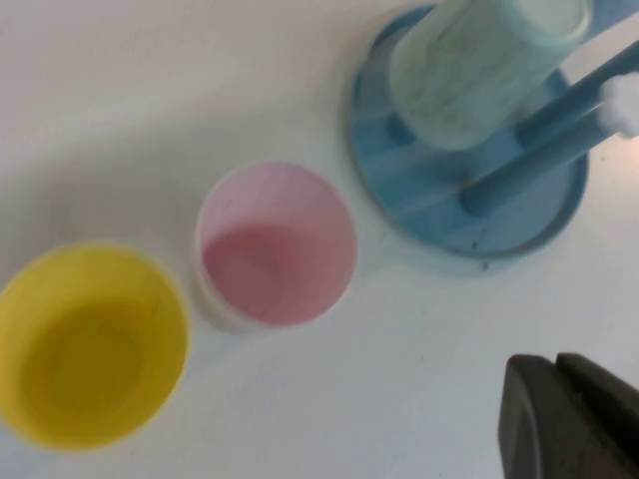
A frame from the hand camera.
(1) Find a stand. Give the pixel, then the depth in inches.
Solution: column 379, row 150, 16.4 inches
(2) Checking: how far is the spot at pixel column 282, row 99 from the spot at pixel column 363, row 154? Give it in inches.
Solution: 2.6 inches.
